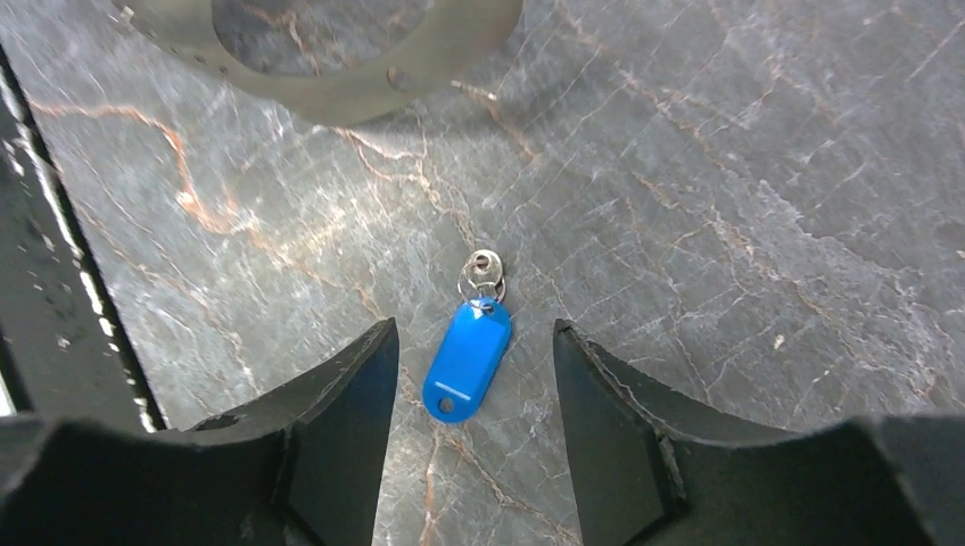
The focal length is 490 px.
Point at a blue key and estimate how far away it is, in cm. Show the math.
Position in the image: (480, 329)
Edges: (439, 420), (494, 300)
Size in the image = √((494 − 439)² + (420 − 300)²) = 132 px
Actual size ≈ 4.9 cm
Depth = focal length × actual size ÷ size in the image = 490 × 4.9 ÷ 132 = 18.2 cm
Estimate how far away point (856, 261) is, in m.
0.18
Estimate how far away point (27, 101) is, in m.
0.20
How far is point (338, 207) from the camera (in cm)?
19.1
